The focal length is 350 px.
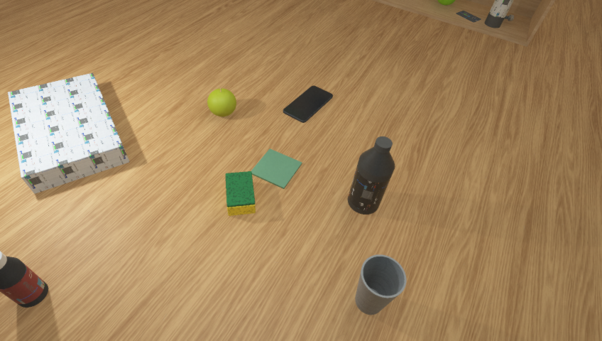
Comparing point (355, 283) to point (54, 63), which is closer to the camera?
point (355, 283)

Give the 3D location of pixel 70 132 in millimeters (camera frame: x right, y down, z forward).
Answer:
(-498, -82, 762)

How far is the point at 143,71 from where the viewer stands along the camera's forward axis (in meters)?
1.014

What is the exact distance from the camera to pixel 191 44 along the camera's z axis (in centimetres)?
112.8

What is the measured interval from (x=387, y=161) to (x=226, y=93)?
1.469 feet

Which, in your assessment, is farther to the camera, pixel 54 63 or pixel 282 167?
pixel 54 63

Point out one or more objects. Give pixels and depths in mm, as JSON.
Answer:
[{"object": "tile", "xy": [276, 168], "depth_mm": 802}, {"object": "bottle", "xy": [371, 177], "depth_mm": 654}, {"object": "cup", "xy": [380, 281], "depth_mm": 609}, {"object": "sponge", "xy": [240, 193], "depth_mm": 708}]

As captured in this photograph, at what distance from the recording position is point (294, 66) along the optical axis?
1089 millimetres

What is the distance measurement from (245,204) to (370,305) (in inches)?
11.61

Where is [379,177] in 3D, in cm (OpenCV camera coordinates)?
(14.5, 1.2, 65.0)

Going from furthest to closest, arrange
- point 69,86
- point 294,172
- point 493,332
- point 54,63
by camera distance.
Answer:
point 54,63, point 69,86, point 294,172, point 493,332

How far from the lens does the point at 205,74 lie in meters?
1.028

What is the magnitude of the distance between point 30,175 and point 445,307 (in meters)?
0.816

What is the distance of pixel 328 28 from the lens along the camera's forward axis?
126.8cm

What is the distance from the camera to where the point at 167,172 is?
776 millimetres

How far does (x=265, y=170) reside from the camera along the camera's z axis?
2.608 feet

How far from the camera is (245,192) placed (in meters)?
0.711

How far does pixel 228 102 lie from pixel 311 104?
225 mm
